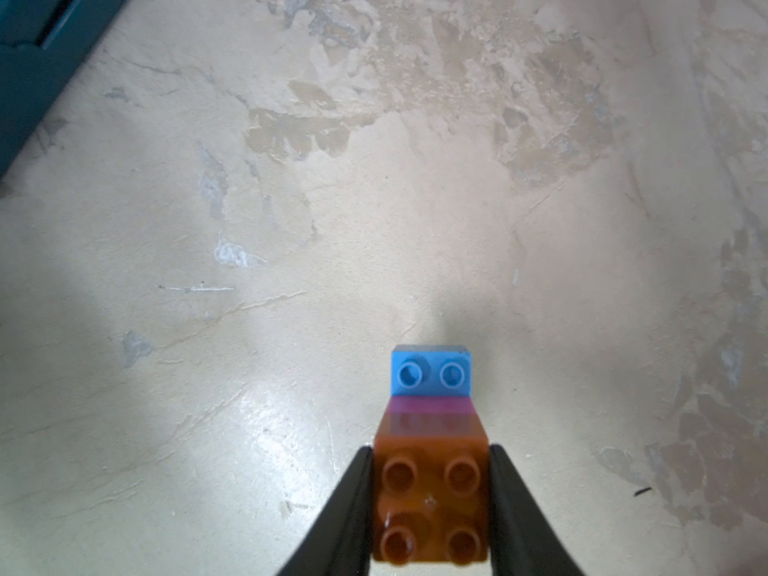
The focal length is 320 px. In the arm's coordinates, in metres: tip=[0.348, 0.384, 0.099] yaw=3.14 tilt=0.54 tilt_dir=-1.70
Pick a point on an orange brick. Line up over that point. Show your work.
Orange brick: pixel (431, 438)
Where the gripper would land: (433, 469)
Gap right in the picture ≈ -0.001 m
Gap up in the picture ≈ 0.012 m
Picture right, in the arm's axes = (cos(yaw), sin(yaw)) = (cos(3.14), sin(3.14)) = (-1.000, 0.002)
Picture up, in the arm's axes = (-sin(yaw), cos(yaw)) = (-0.002, -1.000)
Move = gap right × picture right + gap up × picture up = -0.001 × (-1.000, 0.002) + 0.012 × (-0.002, -1.000) = (0.001, -0.012) m
New position = tip + move = (0.348, 0.384) + (0.001, -0.012) = (0.349, 0.372) m
Length of the move = √(0.001² + (-0.012)²) = 0.012 m
Already lined up (within 0.02 m)? 0.012 < 0.02, so yes
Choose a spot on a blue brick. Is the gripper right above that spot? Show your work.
Blue brick: pixel (431, 370)
Where the gripper would land: (433, 469)
Gap right in the picture ≈ 0.001 m
Gap up in the picture ≈ 0.022 m
Picture right, in the arm's axes = (cos(yaw), sin(yaw)) = (cos(3.14), sin(3.14)) = (-1.000, 0.002)
Picture up, in the arm's axes = (-sin(yaw), cos(yaw)) = (-0.002, -1.000)
Move = gap right × picture right + gap up × picture up = 0.001 × (-1.000, 0.002) + 0.022 × (-0.002, -1.000) = (-0.001, -0.022) m
New position = tip + move = (0.348, 0.384) + (-0.001, -0.022) = (0.347, 0.362) m
Length of the move = √((-0.001)² + (-0.022)²) = 0.022 m
Lined up (within 0.02 m)? 0.022 ≥ 0.02, so no
